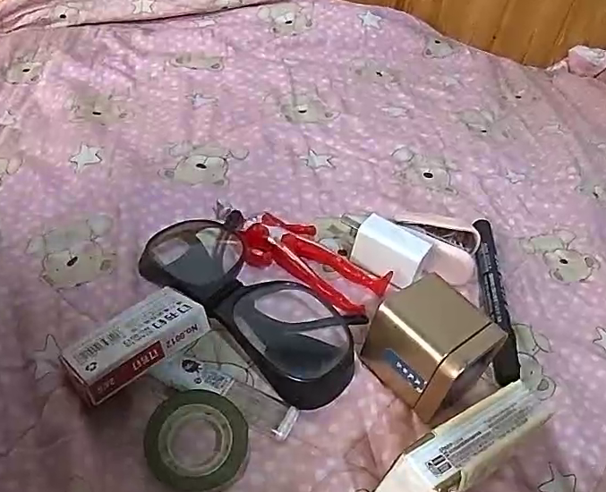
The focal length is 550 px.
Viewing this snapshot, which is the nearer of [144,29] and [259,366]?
[259,366]

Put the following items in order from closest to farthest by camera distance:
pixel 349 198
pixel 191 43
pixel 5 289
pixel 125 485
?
1. pixel 125 485
2. pixel 5 289
3. pixel 349 198
4. pixel 191 43

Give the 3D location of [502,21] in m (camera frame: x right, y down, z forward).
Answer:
(0.251, -0.318, 0.665)

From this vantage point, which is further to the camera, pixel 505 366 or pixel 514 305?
pixel 514 305

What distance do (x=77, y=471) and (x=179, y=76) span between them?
1.091 feet

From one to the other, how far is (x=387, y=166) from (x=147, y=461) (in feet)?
0.788

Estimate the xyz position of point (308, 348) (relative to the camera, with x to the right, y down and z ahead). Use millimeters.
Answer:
(2, 47, 248)

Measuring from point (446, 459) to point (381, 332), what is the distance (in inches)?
2.97

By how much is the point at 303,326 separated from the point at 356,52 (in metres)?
0.318

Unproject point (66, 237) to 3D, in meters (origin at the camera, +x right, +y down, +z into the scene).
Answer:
(-0.141, -0.012, 0.311)

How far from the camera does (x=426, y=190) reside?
35.1 centimetres

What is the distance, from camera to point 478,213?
1.116ft

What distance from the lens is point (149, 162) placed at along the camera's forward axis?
0.359 meters

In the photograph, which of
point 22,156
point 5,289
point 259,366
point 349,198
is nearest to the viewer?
point 259,366

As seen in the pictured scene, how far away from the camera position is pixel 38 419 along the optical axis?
0.229 m

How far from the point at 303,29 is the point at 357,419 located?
0.399 metres

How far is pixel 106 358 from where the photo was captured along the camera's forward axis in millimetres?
228

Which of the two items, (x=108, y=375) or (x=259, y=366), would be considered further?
(x=259, y=366)

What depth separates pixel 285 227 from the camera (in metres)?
0.312

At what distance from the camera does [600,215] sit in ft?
1.160

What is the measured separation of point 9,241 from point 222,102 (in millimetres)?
187

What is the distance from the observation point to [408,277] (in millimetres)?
288

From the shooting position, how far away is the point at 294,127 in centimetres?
39.2
